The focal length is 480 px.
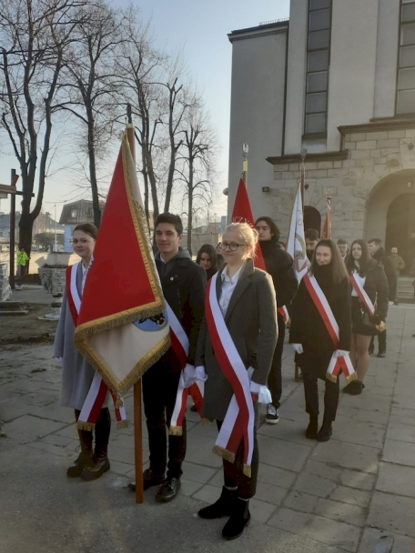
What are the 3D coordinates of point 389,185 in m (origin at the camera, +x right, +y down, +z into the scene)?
(6.41, -3.23, 17.09)

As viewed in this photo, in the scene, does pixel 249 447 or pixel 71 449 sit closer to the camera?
pixel 249 447

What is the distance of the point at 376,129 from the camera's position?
53.2 feet

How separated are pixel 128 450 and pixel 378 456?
7.13 ft

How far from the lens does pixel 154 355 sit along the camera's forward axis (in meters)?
3.18

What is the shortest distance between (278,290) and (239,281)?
85.9 inches

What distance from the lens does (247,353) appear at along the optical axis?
2.98 meters

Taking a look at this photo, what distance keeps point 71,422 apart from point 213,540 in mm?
2410

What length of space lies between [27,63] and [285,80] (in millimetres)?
10966

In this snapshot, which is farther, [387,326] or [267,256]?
[387,326]

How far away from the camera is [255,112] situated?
18799 mm

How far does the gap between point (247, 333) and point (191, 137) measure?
1114 inches

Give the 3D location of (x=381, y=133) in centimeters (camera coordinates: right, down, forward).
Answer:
(583, -480, 1621)

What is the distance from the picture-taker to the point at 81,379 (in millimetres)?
3561

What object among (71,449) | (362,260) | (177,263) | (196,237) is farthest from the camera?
(196,237)

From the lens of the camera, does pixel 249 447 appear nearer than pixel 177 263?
Yes

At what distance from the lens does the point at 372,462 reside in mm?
4038

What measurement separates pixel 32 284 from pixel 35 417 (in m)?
17.6

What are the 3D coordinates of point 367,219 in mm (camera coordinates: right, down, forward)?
(5783, -2059, 17492)

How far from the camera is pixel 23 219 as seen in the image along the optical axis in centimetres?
2295

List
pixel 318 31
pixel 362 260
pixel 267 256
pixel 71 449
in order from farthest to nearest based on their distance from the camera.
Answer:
pixel 318 31 → pixel 362 260 → pixel 267 256 → pixel 71 449

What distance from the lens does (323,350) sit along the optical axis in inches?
176

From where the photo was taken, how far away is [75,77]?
21.2 m
